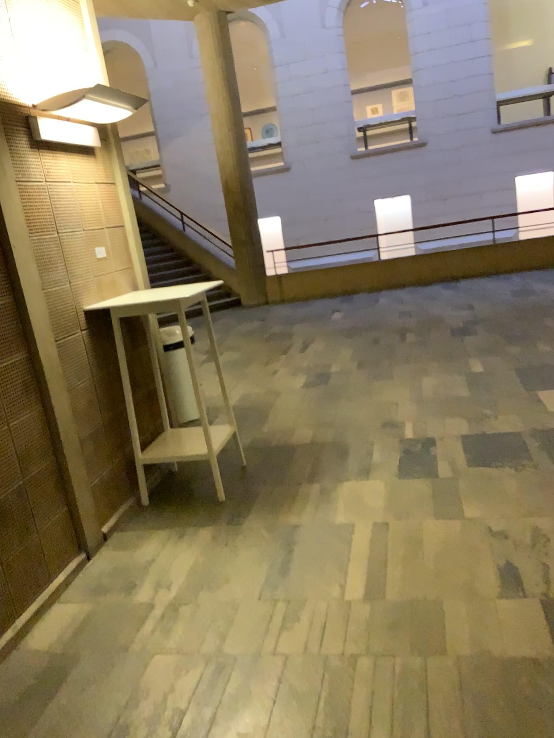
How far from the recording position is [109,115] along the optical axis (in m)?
3.11

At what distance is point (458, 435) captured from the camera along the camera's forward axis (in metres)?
3.83

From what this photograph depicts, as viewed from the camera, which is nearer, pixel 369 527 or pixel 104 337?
pixel 369 527

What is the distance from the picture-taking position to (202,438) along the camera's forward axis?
3.63 m

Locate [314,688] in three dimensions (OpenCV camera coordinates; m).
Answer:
(0.13, 1.06, 1.99)

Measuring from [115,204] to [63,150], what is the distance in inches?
23.0

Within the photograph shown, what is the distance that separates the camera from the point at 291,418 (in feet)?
15.2

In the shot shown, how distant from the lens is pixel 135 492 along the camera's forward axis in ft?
11.5

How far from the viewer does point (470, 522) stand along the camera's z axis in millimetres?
2824

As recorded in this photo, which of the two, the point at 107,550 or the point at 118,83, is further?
the point at 118,83

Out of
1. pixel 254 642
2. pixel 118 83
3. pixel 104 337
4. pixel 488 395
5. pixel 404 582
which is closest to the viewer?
pixel 254 642

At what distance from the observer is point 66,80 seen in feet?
10.7

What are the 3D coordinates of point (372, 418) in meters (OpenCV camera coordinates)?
(0.69, 0.41, 4.38)

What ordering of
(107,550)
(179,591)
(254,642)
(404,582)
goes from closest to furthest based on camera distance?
(254,642) < (404,582) < (179,591) < (107,550)

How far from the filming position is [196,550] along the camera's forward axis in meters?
2.96

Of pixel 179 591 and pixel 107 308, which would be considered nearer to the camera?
pixel 179 591

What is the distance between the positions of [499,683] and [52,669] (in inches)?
62.0

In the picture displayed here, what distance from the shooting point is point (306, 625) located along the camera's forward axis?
2.31 meters

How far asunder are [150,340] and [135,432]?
0.54 metres

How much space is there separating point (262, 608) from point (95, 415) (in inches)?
55.4

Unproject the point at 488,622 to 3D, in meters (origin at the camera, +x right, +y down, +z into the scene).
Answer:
(0.74, 0.92, 2.16)

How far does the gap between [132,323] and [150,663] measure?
1.88m

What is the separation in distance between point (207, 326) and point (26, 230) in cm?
128
